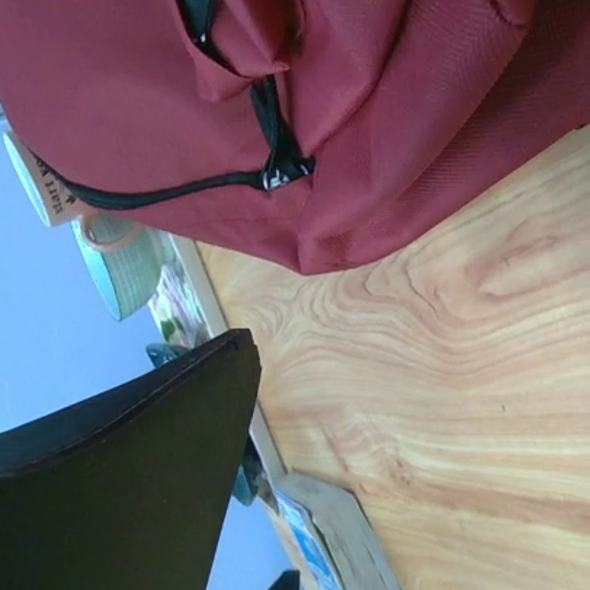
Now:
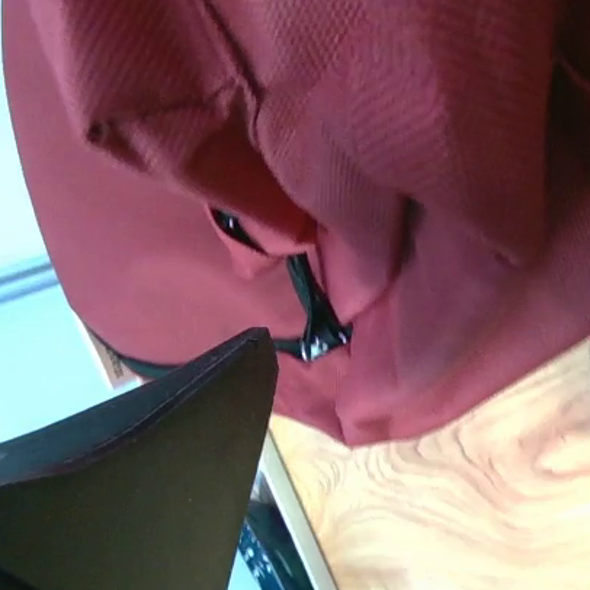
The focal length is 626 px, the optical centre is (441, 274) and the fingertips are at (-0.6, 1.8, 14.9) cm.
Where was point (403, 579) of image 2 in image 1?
[338, 414]
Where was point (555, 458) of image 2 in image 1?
[497, 282]
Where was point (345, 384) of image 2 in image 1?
[304, 214]
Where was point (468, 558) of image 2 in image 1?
[403, 386]
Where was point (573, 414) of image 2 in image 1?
[518, 240]
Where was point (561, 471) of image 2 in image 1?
[501, 294]
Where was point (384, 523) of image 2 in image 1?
[324, 363]
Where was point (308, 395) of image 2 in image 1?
[265, 226]
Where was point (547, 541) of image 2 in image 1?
[480, 362]
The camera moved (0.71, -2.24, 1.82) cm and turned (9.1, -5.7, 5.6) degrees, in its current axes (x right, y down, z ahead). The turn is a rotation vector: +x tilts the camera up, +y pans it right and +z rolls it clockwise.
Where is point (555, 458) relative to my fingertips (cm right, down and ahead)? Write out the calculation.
Match in image 1: (497, 282)
Lens distortion: small
Corrected for the turn = (497, 282) rotated by (-9.1, 5.7, -5.6) degrees = (567, 374)
Parallax in y = 374 - 458 = -84 px
Pixels from centre = 374 - 274 = 100 px
Depth = (focal length × move down - pixels from centre × move ahead) / parallax = (626 × (-2.24) - 100 × 1.82) / (-84) = (-1402.24 - 182) / (-84) = -1584.24 / (-84) = 18.9 cm
Right of the camera = (x - centre x) × depth / focal length = (555 - 441) × 18.9 / 626 = 3.4 cm
Down from the camera = (y - centre y) × depth / focal length = (458 - 274) × 18.9 / 626 = 5.6 cm
From the fingertips = (right, down, depth) - fingertips = (3.4, 5.6, 18.9) - (-0.6, 1.8, 14.9) = (4.0, 3.8, 4.0) cm
Between the fingers? no
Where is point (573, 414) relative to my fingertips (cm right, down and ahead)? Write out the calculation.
Match in image 1: (518, 240)
Lens distortion: small
Corrected for the turn = (518, 240) rotated by (-9.1, 5.7, -5.6) degrees = (584, 329)
Parallax in y = 329 - 414 = -85 px
Pixels from centre = 329 - 274 = 55 px
Depth = (focal length × move down - pixels from centre × move ahead) / parallax = (626 × (-2.24) - 55 × 1.82) / (-85) = (-1402.24 - 100.1) / (-85) = -1502.34 / (-85) = 17.7 cm
Right of the camera = (x - centre x) × depth / focal length = (573 - 441) × 17.7 / 626 = 3.7 cm
Down from the camera = (y - centre y) × depth / focal length = (414 - 274) × 17.7 / 626 = 4.0 cm
From the fingertips = (right, down, depth) - fingertips = (3.7, 4.0, 17.7) - (-0.6, 1.8, 14.9) = (4.3, 2.2, 2.8) cm
Between the fingers? no
